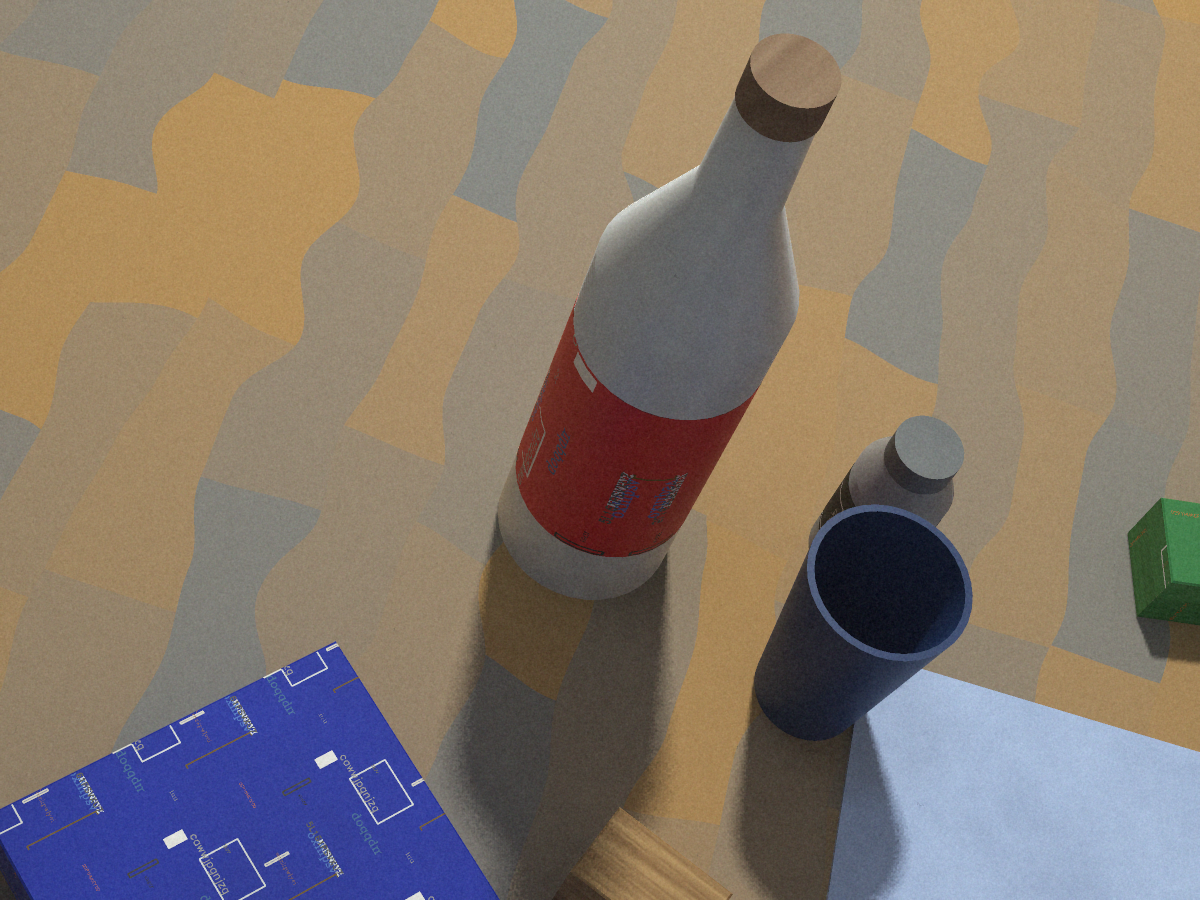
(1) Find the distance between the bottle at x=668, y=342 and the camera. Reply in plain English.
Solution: Along the camera's viewing axis, the bottle at x=668, y=342 is 731 millimetres out.
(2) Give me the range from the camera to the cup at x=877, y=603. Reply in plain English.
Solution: The distance between the camera and the cup at x=877, y=603 comes out to 864 millimetres.
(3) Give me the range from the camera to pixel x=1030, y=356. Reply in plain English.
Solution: Measured from the camera, pixel x=1030, y=356 is 1013 millimetres away.
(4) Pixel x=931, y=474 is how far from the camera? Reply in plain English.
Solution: The camera sees pixel x=931, y=474 at a depth of 850 millimetres.
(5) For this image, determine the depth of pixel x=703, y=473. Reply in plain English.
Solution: The distance from the camera to pixel x=703, y=473 is 819 millimetres.
